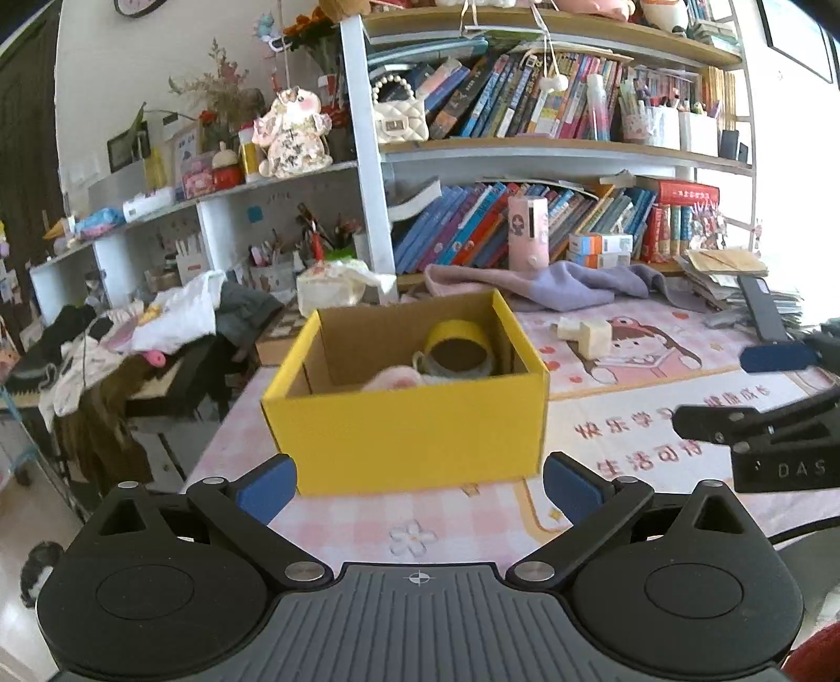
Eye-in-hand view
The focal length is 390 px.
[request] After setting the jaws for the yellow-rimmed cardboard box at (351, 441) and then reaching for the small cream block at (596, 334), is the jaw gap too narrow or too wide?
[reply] too wide
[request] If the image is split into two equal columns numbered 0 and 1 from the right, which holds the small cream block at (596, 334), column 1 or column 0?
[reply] column 0
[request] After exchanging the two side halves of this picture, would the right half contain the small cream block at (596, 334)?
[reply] no
